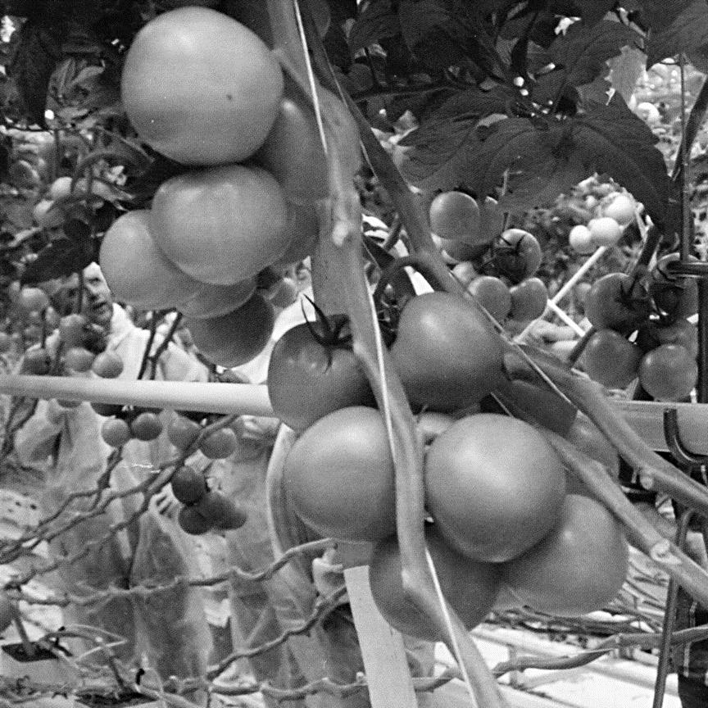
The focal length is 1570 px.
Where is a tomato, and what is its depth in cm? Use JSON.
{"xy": [201, 88], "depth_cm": 80.6}
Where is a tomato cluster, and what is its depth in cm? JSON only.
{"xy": [218, 181], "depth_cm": 83.2}
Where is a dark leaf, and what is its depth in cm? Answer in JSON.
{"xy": [624, 153], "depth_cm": 111.7}
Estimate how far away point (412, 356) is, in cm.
82.5
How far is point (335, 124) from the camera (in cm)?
83.7
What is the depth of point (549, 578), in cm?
78.3
